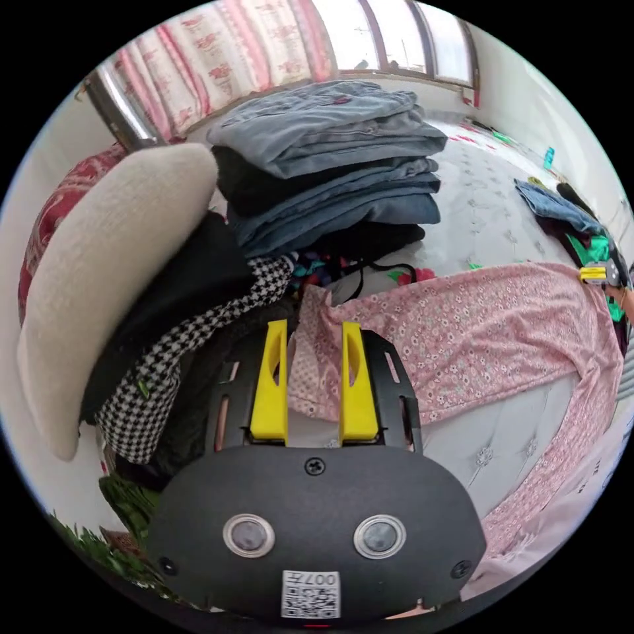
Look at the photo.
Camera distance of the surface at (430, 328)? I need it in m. Roughly 0.238 m.
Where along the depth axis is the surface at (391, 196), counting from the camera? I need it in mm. Roughly 194 mm.
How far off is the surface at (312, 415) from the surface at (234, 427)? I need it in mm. Roughly 192 mm.
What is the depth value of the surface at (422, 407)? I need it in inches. Roughly 8.1 in.
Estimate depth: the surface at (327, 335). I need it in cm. Roughly 26.7 cm.
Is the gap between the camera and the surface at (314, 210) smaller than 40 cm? Yes.
